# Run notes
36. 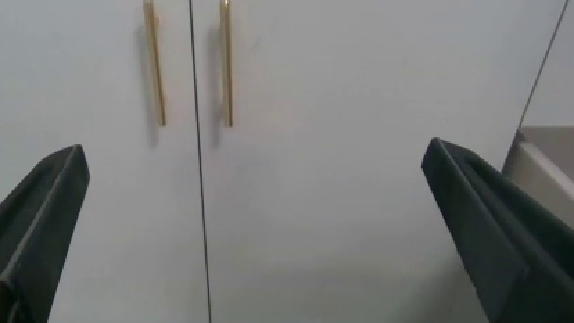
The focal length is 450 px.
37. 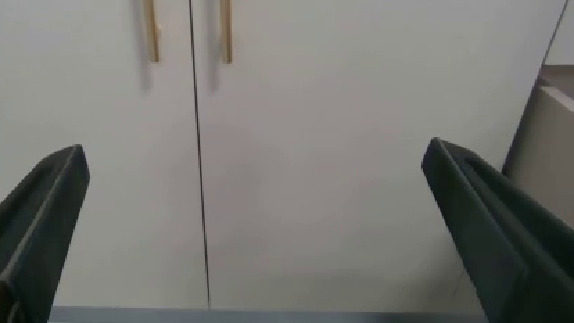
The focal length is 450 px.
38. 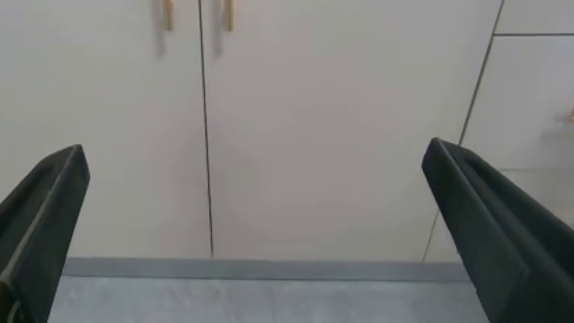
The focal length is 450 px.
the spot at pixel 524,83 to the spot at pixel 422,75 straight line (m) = 0.15
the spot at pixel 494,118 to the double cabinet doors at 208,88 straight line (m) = 0.45
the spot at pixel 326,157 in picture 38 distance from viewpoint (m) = 0.77
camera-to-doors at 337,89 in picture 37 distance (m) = 0.56
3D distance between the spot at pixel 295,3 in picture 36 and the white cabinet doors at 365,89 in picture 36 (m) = 0.14
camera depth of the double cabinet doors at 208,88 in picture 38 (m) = 0.68
